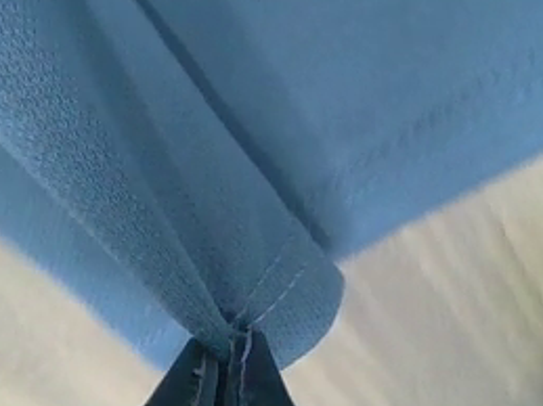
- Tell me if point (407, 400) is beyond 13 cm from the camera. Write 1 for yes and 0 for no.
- 1
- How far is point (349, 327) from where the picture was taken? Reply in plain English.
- It's 20.0 cm away.
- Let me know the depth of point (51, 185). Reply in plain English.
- Point (51, 185) sits about 14.4 cm away.
